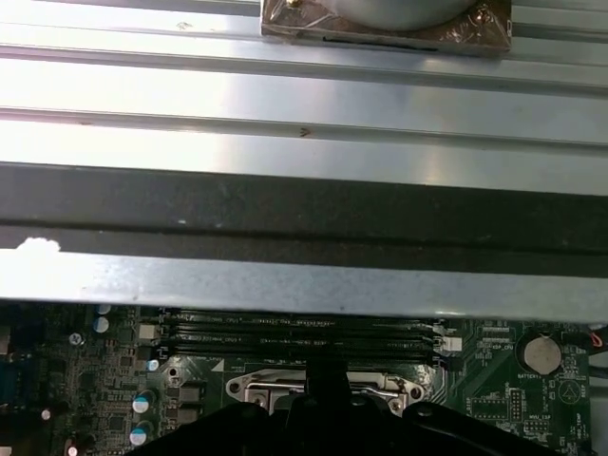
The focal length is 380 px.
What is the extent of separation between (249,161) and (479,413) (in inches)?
7.53

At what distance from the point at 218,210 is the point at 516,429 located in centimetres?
22.0

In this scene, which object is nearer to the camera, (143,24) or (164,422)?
(164,422)

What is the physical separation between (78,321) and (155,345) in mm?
48

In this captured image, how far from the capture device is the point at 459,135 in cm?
23.7

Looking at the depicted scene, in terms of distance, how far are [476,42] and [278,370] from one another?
0.23 metres

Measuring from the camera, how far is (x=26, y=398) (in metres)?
0.18

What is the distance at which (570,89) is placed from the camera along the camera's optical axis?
249 mm

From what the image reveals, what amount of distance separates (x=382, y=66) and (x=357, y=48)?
1.9 centimetres

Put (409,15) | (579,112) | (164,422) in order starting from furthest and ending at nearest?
(579,112) > (409,15) > (164,422)

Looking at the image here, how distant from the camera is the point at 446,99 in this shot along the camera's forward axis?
24.2 centimetres

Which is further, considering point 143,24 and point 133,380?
point 143,24

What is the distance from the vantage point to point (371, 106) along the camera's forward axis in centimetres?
23.9

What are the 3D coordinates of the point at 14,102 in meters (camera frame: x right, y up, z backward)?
(-0.174, 0.079, -0.226)

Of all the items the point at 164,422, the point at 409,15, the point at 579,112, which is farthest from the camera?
the point at 579,112

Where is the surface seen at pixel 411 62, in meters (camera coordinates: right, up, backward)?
(0.071, 0.110, -0.242)

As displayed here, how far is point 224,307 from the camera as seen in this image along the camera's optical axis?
0.169 feet

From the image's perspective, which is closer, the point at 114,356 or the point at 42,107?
the point at 114,356

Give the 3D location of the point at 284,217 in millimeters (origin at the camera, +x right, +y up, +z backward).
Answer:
(-2, 2, -52)

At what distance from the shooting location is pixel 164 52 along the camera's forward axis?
23.3 cm

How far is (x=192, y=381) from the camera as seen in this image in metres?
0.19

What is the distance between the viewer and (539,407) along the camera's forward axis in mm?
199

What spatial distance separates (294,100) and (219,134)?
52 mm
